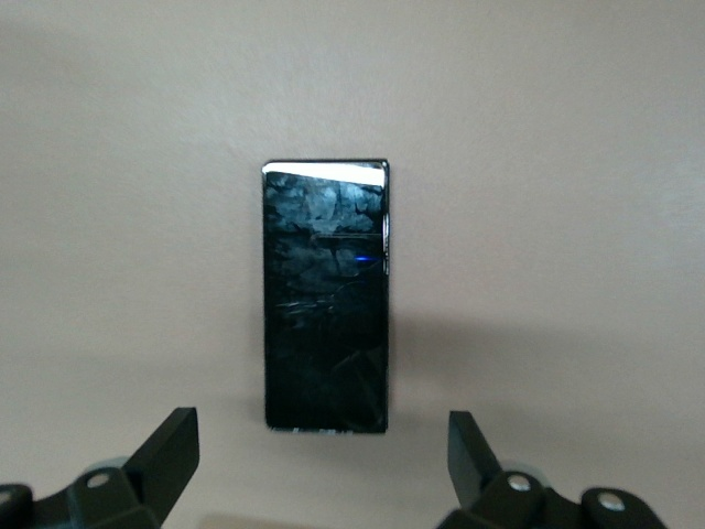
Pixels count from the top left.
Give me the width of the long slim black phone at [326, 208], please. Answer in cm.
Approximately 7.0 cm

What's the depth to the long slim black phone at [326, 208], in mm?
Approximately 240 mm

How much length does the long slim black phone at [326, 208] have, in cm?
Approximately 15.7 cm

